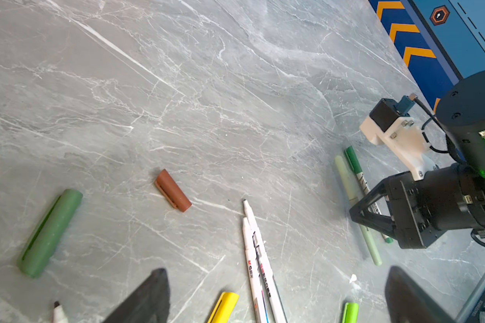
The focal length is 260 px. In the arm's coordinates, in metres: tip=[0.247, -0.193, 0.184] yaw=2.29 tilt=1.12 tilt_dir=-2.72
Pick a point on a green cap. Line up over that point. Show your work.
Green cap: at (351, 306)
Where the gripper would land: (172, 301)
Gap right in the image: about 0.193 m
Gap up in the image: about -0.004 m
Image right, in the arm's axes = (cos(yaw), sin(yaw)) = (cos(2.29), sin(2.29)) = (-0.659, 0.752)
Image up, in the arm's axes = (-sin(yaw), cos(yaw)) = (-0.752, -0.659)
Move = gap right * image right + gap up * image up = 0.193 * (-0.659, 0.752) + (-0.004) * (-0.752, -0.659) = (-0.124, 0.148) m
Target = tip + move = (0.247, -0.193) + (-0.124, 0.148) = (0.123, -0.045) m
Length of the move = sqrt((-0.124)^2 + 0.148^2) = 0.193 m
Lined up already (within 0.02 m)? 0.193 >= 0.02, so no
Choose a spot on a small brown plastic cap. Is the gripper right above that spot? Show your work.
Small brown plastic cap: at (166, 184)
Where the gripper would land: (172, 301)
Gap right in the image: about -0.026 m
Gap up in the image: about 0.088 m
Image right, in the arm's axes = (cos(yaw), sin(yaw)) = (cos(2.29), sin(2.29)) = (-0.659, 0.752)
Image up, in the arm's axes = (-sin(yaw), cos(yaw)) = (-0.752, -0.659)
Move = gap right * image right + gap up * image up = -0.026 * (-0.659, 0.752) + 0.088 * (-0.752, -0.659) = (-0.049, -0.078) m
Target = tip + move = (0.247, -0.193) + (-0.049, -0.078) = (0.198, -0.271) m
Length of the move = sqrt((-0.049)^2 + (-0.078)^2) = 0.092 m
Lined up (within 0.02 m)? 0.092 >= 0.02, so no
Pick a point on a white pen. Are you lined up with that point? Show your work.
White pen: at (274, 297)
Where the gripper would land: (172, 301)
Gap right in the image: about 0.093 m
Gap up in the image: about 0.003 m
Image right, in the arm's axes = (cos(yaw), sin(yaw)) = (cos(2.29), sin(2.29)) = (-0.659, 0.752)
Image up, in the arm's axes = (-sin(yaw), cos(yaw)) = (-0.752, -0.659)
Move = gap right * image right + gap up * image up = 0.093 * (-0.659, 0.752) + 0.003 * (-0.752, -0.659) = (-0.064, 0.068) m
Target = tip + move = (0.247, -0.193) + (-0.064, 0.068) = (0.183, -0.125) m
Length of the move = sqrt((-0.064)^2 + 0.068^2) = 0.093 m
Lined up (within 0.02 m)? 0.093 >= 0.02, so no
